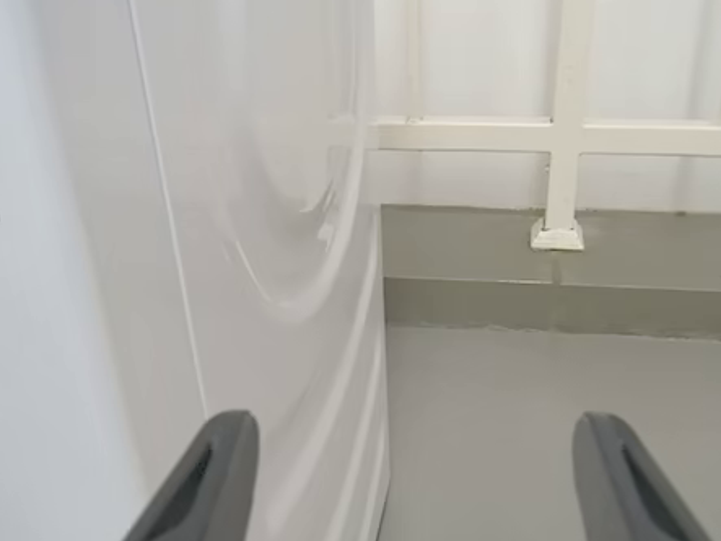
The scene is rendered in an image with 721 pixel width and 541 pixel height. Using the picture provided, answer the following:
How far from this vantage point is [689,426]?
2.896 ft

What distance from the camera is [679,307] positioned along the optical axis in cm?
104.4

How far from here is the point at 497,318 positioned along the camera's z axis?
3.635ft

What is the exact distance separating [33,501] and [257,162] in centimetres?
16.2

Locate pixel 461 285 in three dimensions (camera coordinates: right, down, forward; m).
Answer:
(0.135, 0.022, 1.094)

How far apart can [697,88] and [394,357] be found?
0.594 meters

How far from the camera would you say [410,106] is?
1239 mm

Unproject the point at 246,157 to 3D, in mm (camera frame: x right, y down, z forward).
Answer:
(-47, -45, 330)

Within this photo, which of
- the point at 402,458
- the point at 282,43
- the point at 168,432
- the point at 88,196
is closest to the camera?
the point at 88,196

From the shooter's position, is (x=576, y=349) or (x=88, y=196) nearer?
(x=88, y=196)

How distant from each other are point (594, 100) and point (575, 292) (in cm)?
31.9

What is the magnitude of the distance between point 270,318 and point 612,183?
3.335ft

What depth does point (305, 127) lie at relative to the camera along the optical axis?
1.377 feet

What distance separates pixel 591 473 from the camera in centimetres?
9.7

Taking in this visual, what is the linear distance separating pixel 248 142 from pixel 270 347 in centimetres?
9.5

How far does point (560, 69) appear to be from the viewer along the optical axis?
1104 mm

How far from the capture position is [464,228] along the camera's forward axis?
124.0cm

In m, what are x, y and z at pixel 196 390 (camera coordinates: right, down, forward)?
(-0.059, 0.043, 0.282)

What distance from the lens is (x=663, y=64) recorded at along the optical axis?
3.859 feet

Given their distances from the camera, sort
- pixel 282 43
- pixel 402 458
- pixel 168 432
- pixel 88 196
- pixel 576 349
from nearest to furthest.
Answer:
pixel 88 196 → pixel 168 432 → pixel 282 43 → pixel 402 458 → pixel 576 349

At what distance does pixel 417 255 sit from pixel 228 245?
866 mm

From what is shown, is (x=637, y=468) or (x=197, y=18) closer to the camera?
(x=637, y=468)
